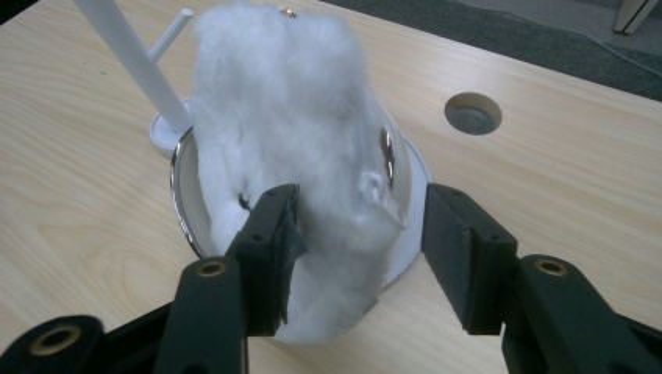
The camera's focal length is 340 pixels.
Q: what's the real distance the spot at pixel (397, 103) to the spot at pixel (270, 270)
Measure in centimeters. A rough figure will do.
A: 27 centimeters
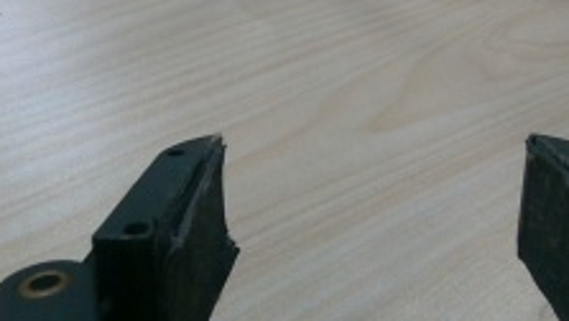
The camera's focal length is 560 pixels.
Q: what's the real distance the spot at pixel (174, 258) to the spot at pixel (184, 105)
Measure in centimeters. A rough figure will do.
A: 13 centimeters
